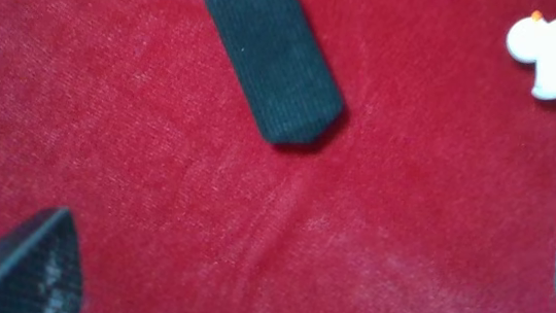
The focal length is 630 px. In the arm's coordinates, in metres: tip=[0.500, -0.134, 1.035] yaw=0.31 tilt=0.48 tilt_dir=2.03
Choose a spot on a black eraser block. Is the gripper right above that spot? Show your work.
Black eraser block: at (286, 82)
Going straight down, the gripper lands at: (323, 165)
Error right in the picture ~ -0.022 m
Error up in the picture ~ 0.052 m
Picture right, in the arm's axes = (cos(yaw), sin(yaw)) = (cos(0.31), sin(0.31)) = (0.952, 0.305)
Picture up, in the arm's axes = (-sin(yaw), cos(yaw)) = (-0.305, 0.952)
Move = error right * picture right + error up * picture up = -0.022 * (0.952, 0.305) + 0.052 * (-0.305, 0.952) = (-0.037, 0.043) m
Goal = tip + move = (0.500, -0.134) + (-0.037, 0.043) = (0.463, -0.091) m
Distance to move = sqrt((-0.037)**2 + 0.043**2) = 0.057 m
Lined up (within 0.02 m)? 0.057 >= 0.02, so no
